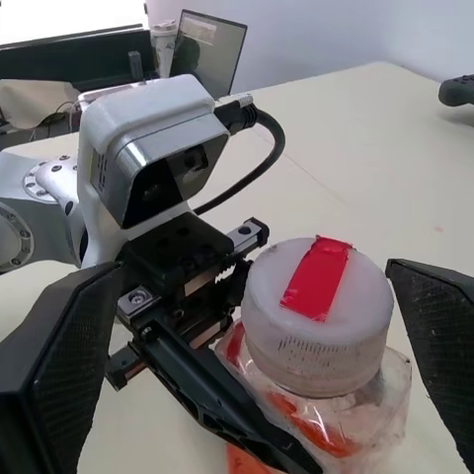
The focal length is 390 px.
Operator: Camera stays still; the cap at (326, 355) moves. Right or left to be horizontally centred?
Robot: Left
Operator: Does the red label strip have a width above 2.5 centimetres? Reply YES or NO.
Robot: NO
